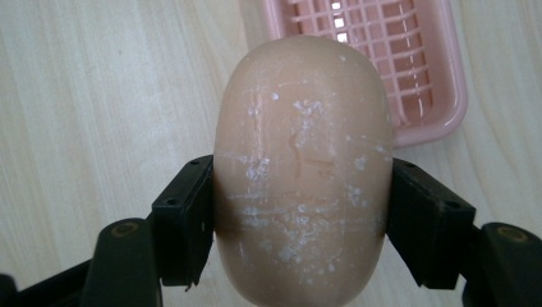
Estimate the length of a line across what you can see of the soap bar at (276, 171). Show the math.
Real size ~ 5.1 cm
Endpoints: (214, 171), (390, 171)
Apparent size = 390 - 214 = 176 px
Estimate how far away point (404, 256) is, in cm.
7.8
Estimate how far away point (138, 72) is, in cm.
16.0
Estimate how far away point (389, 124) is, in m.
0.079
